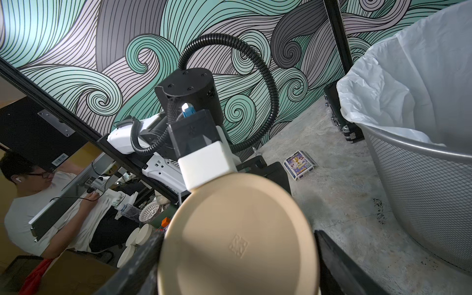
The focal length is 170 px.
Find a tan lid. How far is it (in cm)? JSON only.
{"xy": [238, 246], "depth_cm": 8.1}
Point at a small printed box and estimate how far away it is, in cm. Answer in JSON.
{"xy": [299, 165], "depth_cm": 56.9}
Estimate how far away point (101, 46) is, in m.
0.543
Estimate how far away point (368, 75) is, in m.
0.254
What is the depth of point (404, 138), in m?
0.152
